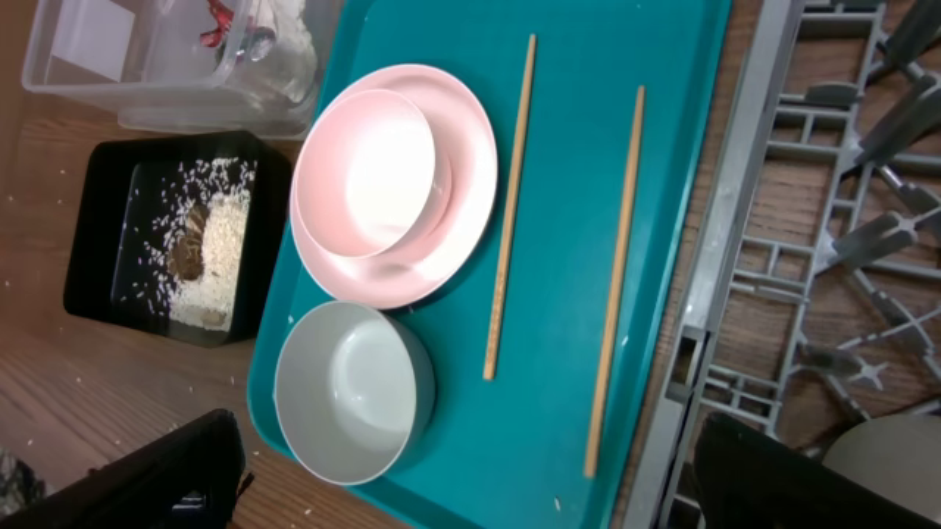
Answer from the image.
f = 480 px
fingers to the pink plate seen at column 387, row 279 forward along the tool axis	24.5 centimetres
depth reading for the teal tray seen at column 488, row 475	31.4 centimetres
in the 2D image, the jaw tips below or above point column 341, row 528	above
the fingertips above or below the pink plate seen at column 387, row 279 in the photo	below
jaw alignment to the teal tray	1.4 centimetres to the right / 18.7 centimetres down
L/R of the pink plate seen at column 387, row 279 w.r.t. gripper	left
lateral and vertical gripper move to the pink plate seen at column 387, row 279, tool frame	6.0 centimetres to the left / 8.8 centimetres down
